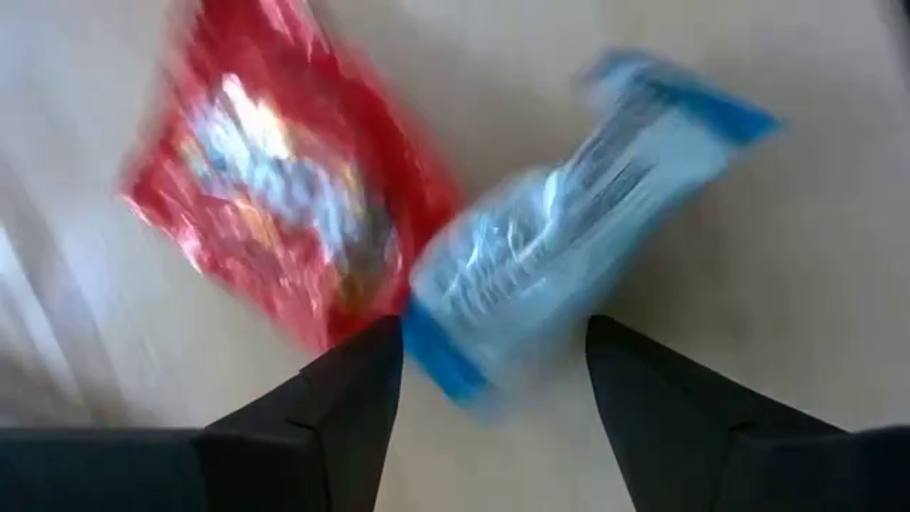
<question>Which direction, left or right, do you sweep the red packet at 272,214 to get it closer to the gripper, as the camera sees it?</question>
<answer>right</answer>
<question>Claim one: the red packet at 272,214 sits left of the light blue-and-white packet at 569,242. Claim two: the red packet at 272,214 sits right of the light blue-and-white packet at 569,242. Which claim is false, the second claim or the first claim?</question>
<answer>the second claim</answer>
